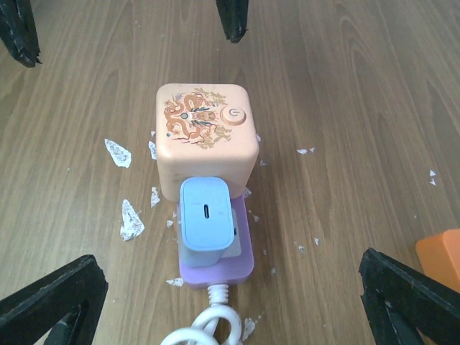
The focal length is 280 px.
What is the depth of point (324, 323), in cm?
19.7
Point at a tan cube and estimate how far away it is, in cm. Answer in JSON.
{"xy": [206, 136], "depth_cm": 15.3}
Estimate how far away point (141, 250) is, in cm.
21.1
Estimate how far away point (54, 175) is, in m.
0.235
